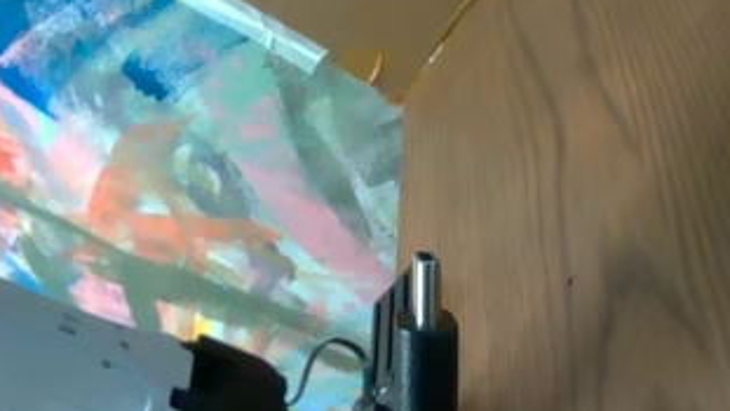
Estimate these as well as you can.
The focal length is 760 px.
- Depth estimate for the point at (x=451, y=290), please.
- 22.6 inches
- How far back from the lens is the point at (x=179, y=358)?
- 15.7 inches
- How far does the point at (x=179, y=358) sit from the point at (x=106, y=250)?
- 31.4 inches
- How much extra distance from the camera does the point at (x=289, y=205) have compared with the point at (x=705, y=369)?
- 29.7 inches
